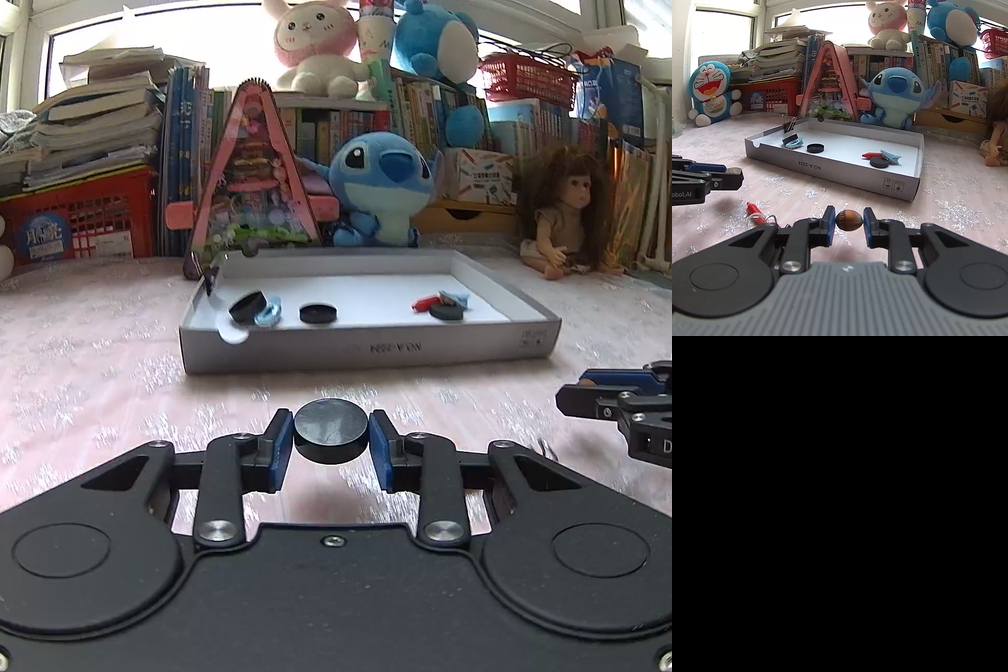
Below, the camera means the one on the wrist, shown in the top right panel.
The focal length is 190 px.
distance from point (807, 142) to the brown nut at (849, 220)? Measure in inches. 12.3 in
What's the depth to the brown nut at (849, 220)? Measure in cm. 12.8 cm
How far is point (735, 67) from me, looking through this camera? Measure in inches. 24.7 in
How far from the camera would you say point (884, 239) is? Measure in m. 0.091 m
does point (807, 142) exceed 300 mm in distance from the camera Yes
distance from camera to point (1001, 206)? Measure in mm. 217 mm
